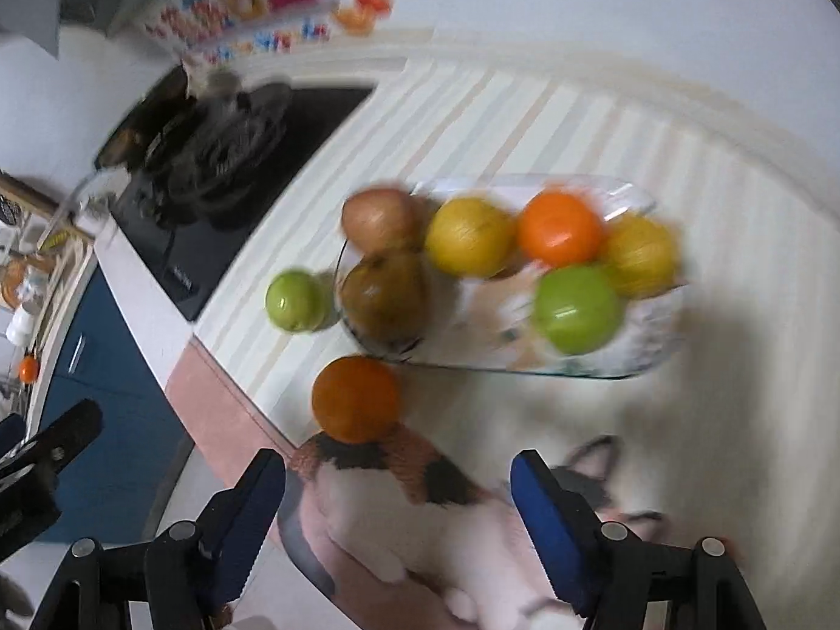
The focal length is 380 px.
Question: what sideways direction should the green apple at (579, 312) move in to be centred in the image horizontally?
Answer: left

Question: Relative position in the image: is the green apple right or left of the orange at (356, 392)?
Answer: right

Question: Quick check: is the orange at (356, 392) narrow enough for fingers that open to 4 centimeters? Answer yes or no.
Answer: no

